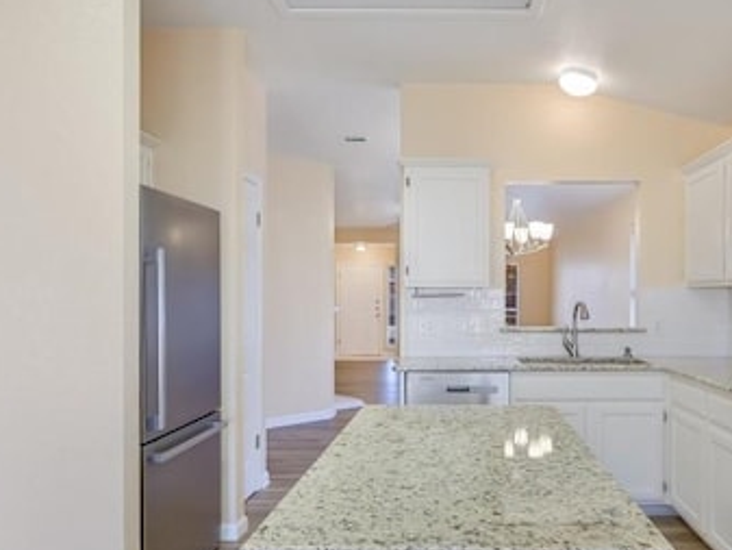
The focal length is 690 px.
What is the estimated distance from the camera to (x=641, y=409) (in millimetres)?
3599

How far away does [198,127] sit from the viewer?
365 cm

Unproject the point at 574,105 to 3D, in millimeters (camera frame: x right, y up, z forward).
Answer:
(1346, 1081, 4303)

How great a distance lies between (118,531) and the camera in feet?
8.04

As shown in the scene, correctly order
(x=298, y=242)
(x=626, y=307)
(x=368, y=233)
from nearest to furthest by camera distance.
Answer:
(x=626, y=307)
(x=298, y=242)
(x=368, y=233)

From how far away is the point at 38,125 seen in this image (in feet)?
7.84

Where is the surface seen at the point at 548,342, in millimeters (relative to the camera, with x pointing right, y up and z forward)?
(1185, -435, 4290)

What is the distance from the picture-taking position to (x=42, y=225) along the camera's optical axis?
7.80 ft

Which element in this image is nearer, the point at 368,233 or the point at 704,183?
the point at 704,183

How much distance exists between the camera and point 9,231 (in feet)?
7.71

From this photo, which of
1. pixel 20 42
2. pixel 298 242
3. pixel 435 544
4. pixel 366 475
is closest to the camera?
pixel 435 544

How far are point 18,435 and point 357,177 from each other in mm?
5464

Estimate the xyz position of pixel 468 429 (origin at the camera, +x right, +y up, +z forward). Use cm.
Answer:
(31, -47, 203)

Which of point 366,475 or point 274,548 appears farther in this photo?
point 366,475

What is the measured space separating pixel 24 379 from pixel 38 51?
1053mm

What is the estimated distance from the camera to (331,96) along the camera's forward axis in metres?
4.69

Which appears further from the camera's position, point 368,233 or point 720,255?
point 368,233

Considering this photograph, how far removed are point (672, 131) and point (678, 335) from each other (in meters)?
1.31

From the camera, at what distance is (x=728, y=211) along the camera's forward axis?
11.3ft

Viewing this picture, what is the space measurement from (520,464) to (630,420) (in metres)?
2.30

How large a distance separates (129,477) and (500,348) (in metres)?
2.48

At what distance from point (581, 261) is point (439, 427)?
2.62 m

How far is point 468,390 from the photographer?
3750 mm
